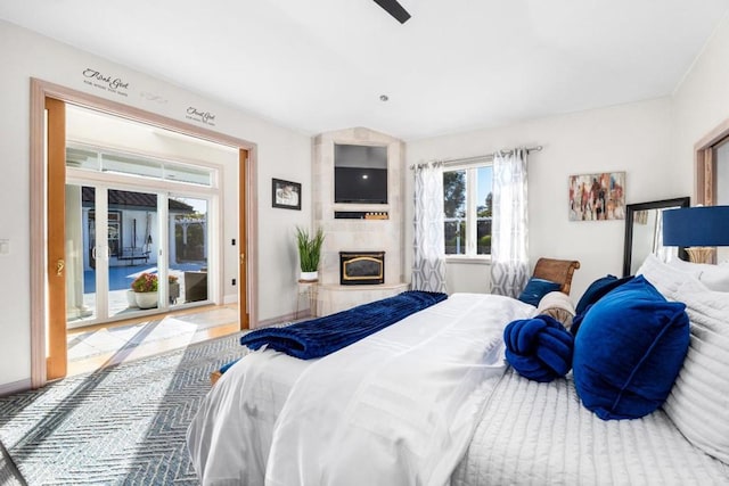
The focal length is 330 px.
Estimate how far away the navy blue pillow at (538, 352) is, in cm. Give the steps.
Edges: (504, 349), (573, 349)
True span ≈ 24.7 cm
Apparent span = 573 - 504 = 69 px
Depth = focal length × true span / apparent span = 330 × 24.7 / 69 = 118.1 cm
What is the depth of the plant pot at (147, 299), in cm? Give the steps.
Edges: (134, 300), (158, 300)
True span ≈ 34.1 cm
Apparent span = 158 - 134 = 24 px
Depth = focal length × true span / apparent span = 330 × 34.1 / 24 = 468.9 cm
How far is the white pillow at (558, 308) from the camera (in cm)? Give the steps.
Edges: (539, 300), (573, 319)
True span ≈ 22.5 cm
Apparent span = √((573 - 539)² + (319 - 300)²) = 39 px
Depth = focal length × true span / apparent span = 330 × 22.5 / 39 = 190.4 cm
